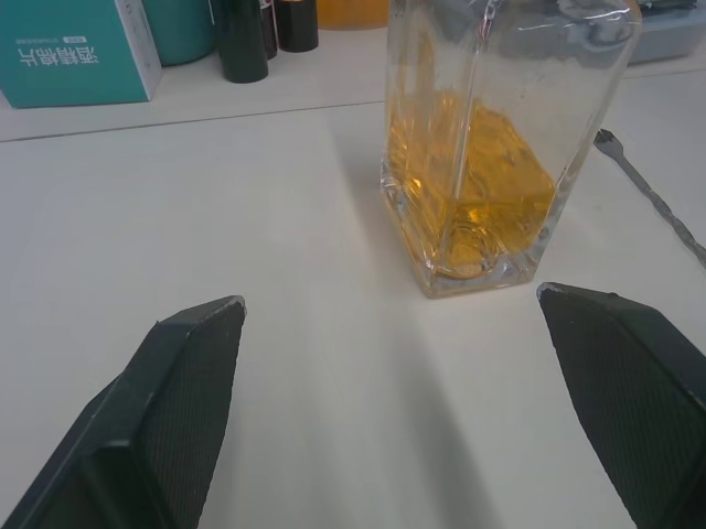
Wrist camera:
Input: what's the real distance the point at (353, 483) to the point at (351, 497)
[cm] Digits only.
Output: 0.4
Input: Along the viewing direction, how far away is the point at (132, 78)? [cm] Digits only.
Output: 30.9
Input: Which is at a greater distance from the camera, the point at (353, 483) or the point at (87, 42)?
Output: point at (87, 42)
